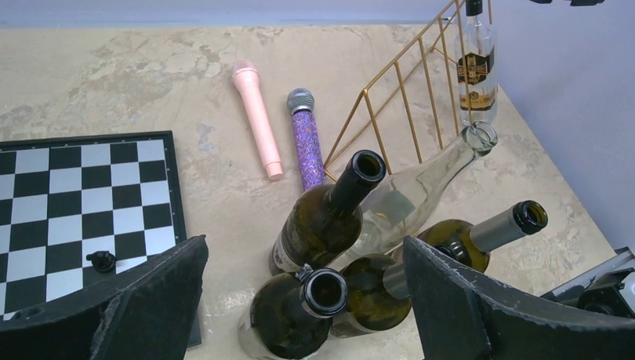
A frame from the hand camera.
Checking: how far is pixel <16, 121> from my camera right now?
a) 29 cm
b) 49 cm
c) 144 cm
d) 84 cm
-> b) 49 cm
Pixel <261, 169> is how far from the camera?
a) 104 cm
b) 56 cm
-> b) 56 cm
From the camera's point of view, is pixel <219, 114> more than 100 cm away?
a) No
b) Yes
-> a) No
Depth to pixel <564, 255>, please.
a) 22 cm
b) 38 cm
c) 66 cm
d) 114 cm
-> c) 66 cm
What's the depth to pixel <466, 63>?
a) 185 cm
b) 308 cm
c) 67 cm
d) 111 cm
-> c) 67 cm
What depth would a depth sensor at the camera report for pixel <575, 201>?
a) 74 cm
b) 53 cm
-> a) 74 cm
